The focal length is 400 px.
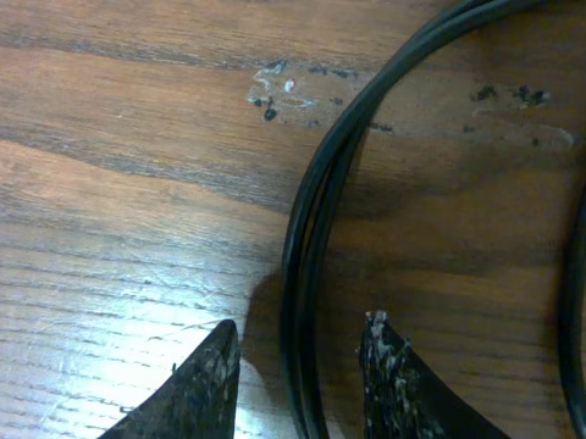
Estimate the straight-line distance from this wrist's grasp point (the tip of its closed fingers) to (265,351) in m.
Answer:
0.014

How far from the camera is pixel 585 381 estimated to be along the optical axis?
0.101 m

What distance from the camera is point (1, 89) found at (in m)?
0.111

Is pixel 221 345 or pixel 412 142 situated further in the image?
pixel 412 142

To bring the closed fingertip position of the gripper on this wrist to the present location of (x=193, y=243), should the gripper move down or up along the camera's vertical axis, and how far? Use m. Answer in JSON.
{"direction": "up", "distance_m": 0.028}

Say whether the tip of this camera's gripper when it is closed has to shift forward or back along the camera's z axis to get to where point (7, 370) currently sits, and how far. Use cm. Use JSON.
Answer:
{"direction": "forward", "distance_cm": 1.8}

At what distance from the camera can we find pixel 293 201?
0.347 feet

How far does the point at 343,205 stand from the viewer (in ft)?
0.344

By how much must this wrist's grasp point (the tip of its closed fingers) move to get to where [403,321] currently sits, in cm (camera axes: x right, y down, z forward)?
(2.9, -0.8, 0.9)

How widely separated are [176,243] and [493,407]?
0.311ft

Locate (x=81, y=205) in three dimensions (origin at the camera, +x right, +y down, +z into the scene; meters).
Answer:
(-0.059, -0.004, 0.110)

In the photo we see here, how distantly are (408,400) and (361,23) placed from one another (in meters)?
0.090

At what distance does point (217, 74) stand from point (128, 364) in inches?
3.28

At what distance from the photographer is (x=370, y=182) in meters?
0.104

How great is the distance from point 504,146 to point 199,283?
0.289 feet

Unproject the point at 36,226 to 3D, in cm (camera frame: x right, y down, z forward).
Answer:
(-7.3, 0.2, 11.1)

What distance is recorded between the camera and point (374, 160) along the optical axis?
0.104 meters

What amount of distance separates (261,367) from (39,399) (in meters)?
0.065

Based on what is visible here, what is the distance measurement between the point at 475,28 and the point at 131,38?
9.2 cm

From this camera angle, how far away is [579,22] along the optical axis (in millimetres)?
100

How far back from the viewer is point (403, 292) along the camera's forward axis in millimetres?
104

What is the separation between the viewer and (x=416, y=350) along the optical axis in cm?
10.4

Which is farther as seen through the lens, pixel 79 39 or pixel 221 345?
pixel 79 39

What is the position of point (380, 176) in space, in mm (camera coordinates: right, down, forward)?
(23, -11, 104)
